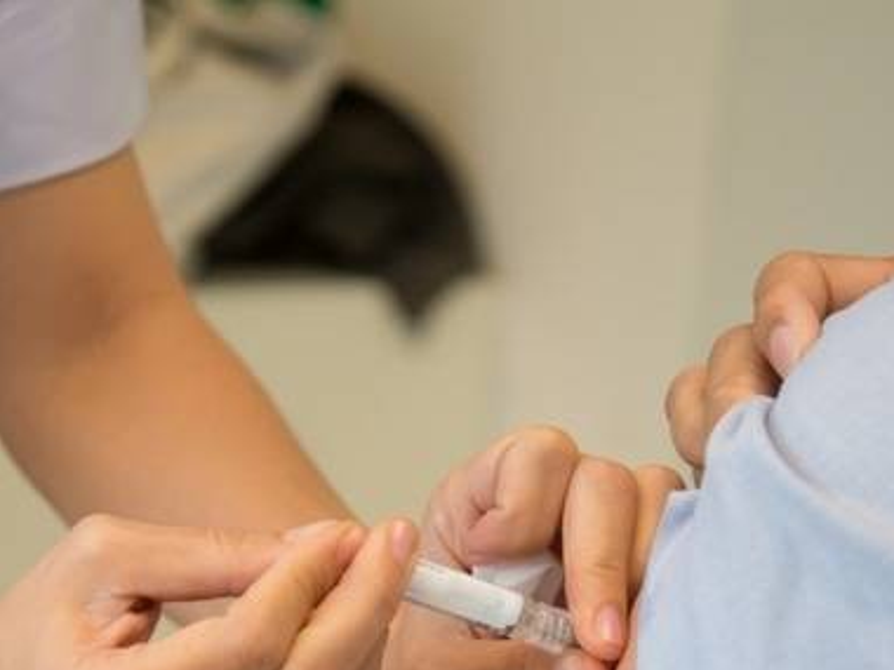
The syringe and the shirt sleeve at (871, 612): which of them is farther from the lens?

syringe

The point at (876, 551) and the point at (175, 433): which of them is farther from the lens?

point at (175, 433)

The point at (297, 621) and the point at (234, 466): which of them is farther from the lens?

point at (234, 466)

How far apart are the point at (297, 621) and the syringe at (490, 607) in real space, point to point? Report lengths in feet. Number only.

0.3

Judging from the image, how far is the point at (175, 433) from the point at (876, 551)? Report lengths in feet. Number only.

1.9

